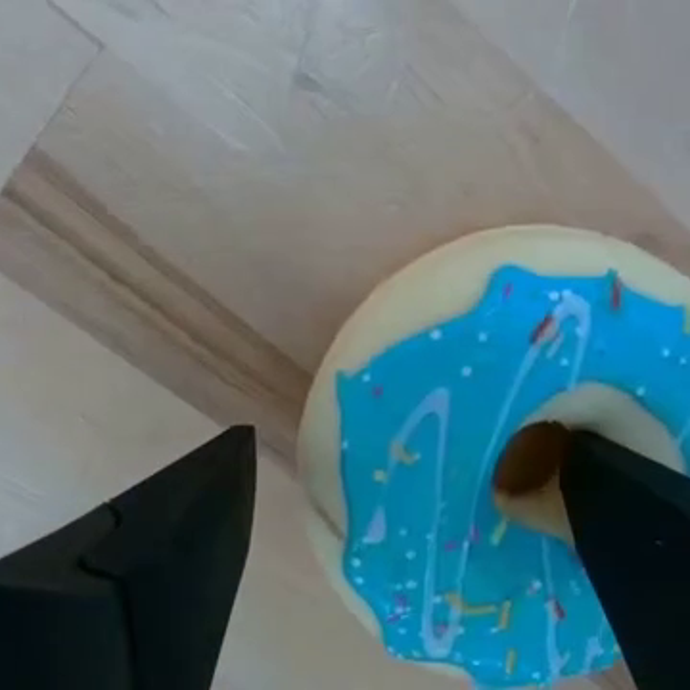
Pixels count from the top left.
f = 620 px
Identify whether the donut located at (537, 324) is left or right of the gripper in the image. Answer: The answer is right.
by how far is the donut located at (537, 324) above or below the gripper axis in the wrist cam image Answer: Approximately 2.5 cm up.
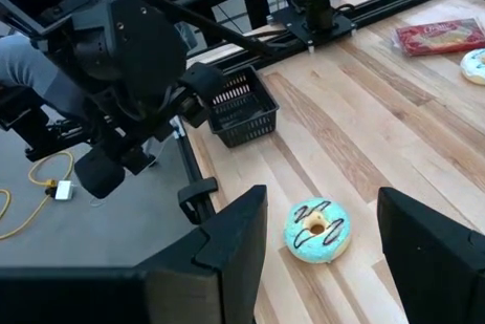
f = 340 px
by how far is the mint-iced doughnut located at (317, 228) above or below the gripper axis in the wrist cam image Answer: Approximately 18.6 cm down.
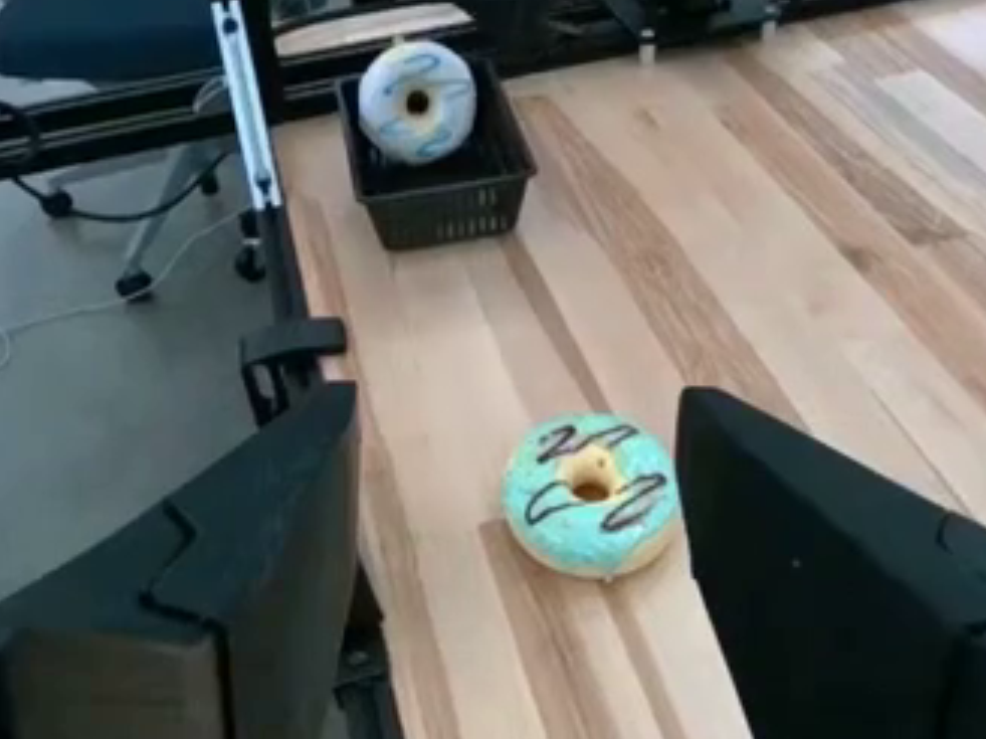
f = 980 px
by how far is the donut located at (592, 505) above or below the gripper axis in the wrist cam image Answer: Approximately 20.3 cm down.
